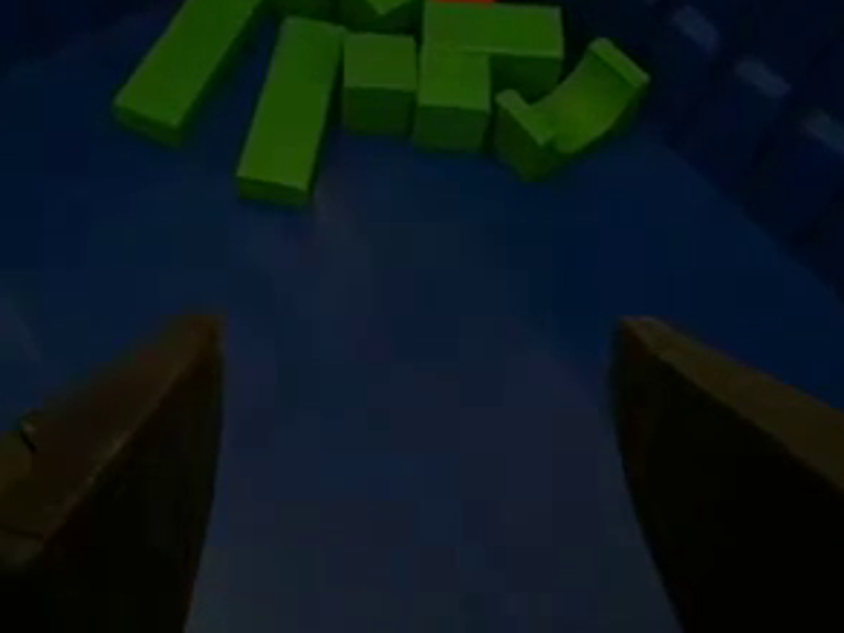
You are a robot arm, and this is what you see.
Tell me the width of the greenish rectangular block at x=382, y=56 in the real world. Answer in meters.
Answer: 0.030 meters.
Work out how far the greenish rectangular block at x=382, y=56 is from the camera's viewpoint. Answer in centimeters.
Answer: 39.2 centimeters.
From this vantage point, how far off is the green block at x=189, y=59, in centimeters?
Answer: 39.8 centimeters.
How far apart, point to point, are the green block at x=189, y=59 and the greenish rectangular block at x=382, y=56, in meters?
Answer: 0.082 meters.
